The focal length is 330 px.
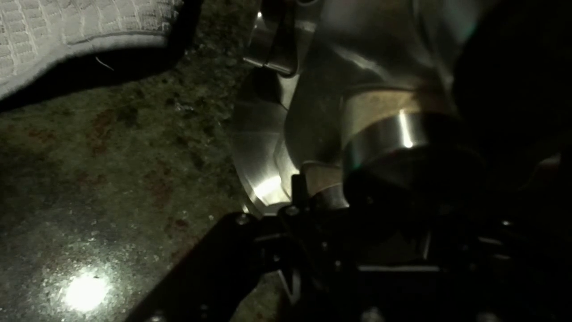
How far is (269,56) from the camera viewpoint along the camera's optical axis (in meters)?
0.20

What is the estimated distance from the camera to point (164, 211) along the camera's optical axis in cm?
21.6

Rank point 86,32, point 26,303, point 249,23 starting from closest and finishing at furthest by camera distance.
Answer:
point 26,303 < point 86,32 < point 249,23

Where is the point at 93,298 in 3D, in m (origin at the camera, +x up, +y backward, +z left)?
(-0.077, -0.185, 0.110)

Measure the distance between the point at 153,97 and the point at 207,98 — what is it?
4.1 cm

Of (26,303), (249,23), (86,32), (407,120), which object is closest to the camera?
(407,120)

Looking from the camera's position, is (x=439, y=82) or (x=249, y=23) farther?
(x=249, y=23)

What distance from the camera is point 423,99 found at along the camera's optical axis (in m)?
0.10

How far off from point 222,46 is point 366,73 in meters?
0.21

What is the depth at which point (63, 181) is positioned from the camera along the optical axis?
21.2cm

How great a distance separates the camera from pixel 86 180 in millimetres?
215

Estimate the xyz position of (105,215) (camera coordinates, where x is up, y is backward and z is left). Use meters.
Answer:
(-0.033, -0.207, 0.115)

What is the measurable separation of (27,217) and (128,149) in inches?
2.75

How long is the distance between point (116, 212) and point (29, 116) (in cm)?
9.6

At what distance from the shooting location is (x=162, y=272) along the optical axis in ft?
0.65

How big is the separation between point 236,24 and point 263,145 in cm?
14.9

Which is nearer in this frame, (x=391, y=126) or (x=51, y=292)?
(x=391, y=126)

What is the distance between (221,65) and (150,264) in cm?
17.0

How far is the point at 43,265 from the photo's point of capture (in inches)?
7.40

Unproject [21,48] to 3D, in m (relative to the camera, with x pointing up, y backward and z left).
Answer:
(0.085, -0.245, 0.199)

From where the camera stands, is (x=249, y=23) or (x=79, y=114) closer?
(x=79, y=114)

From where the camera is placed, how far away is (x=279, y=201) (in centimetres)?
21.0

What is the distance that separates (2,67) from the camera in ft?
0.76
